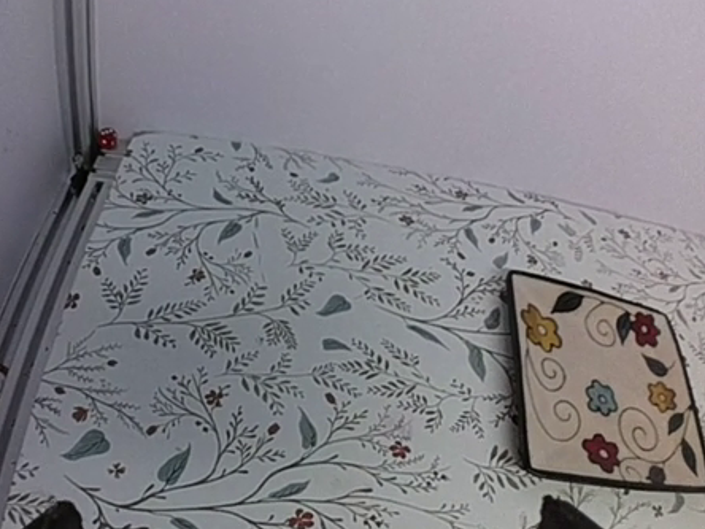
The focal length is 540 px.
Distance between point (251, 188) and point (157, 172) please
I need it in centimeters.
9.6 cm
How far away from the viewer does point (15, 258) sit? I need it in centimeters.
42.3 cm
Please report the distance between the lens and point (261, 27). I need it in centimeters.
47.8 cm
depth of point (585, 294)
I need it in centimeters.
51.8 cm
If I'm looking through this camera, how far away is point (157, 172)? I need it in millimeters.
510 mm
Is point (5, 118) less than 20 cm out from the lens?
No
